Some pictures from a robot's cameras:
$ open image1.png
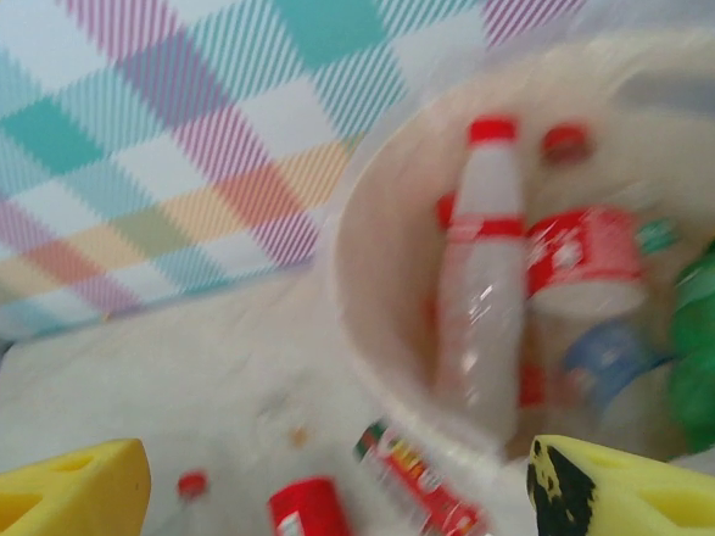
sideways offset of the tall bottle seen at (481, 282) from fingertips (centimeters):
right by 9
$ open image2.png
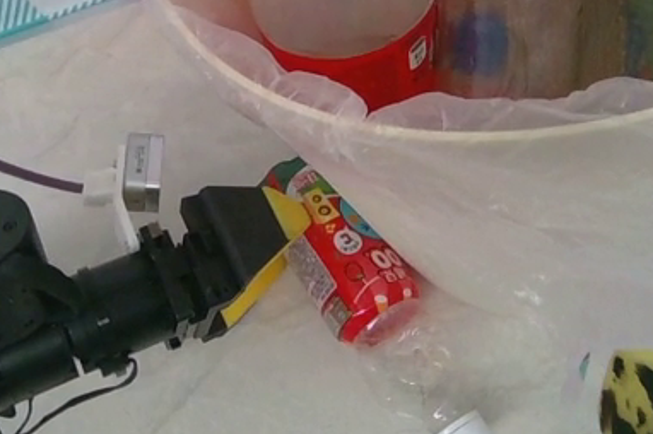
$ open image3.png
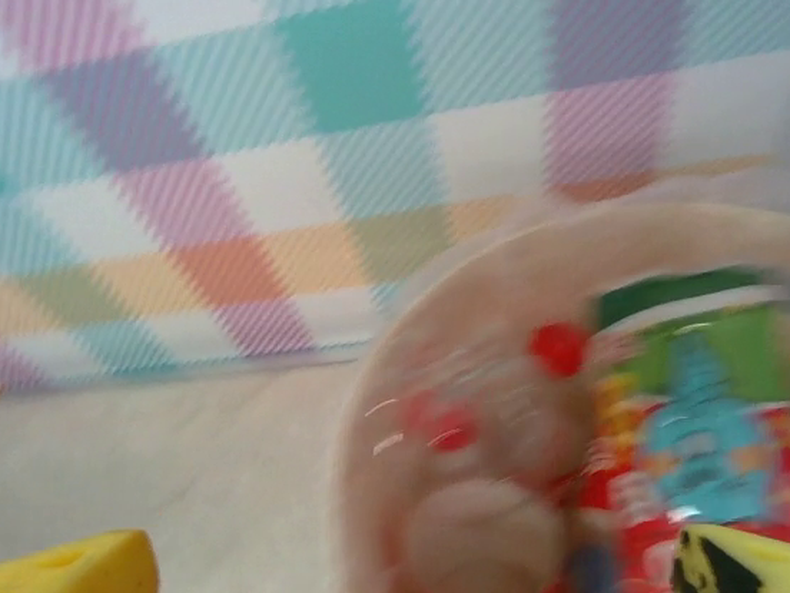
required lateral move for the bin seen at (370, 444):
left
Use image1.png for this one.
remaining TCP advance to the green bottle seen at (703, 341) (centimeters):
13
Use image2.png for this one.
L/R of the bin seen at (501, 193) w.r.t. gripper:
right
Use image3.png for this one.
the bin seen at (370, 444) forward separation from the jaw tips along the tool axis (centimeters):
13
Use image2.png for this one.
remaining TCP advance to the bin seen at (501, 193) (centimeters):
8
